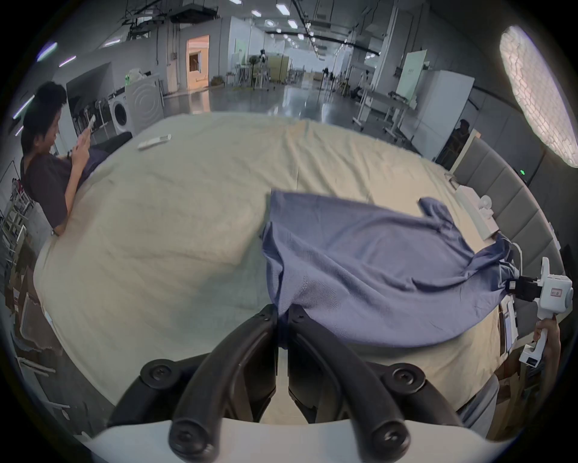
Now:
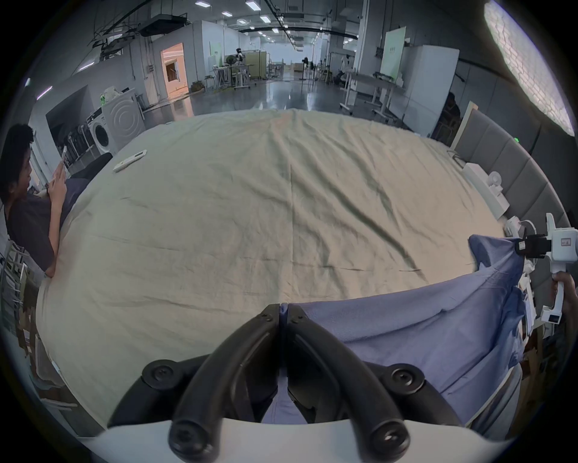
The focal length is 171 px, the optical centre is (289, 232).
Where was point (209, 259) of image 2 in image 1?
[226, 228]
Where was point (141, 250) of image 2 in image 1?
[164, 216]
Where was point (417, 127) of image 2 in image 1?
[424, 149]
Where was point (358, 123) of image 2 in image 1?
[363, 140]
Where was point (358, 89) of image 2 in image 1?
[372, 106]
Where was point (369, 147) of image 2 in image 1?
[368, 162]
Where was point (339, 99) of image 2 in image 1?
[353, 113]
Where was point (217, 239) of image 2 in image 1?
[234, 214]
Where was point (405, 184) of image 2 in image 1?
[393, 195]
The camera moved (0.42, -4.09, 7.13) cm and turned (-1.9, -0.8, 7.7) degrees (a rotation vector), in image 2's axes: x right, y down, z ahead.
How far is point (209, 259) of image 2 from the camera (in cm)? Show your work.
In image 1: (226, 228)
Lens distortion: too large to triangulate
Depth ≈ 22.7 cm
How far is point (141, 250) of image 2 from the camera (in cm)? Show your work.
In image 1: (164, 216)
Lens distortion: too large to triangulate
Depth ≈ 22.6 cm
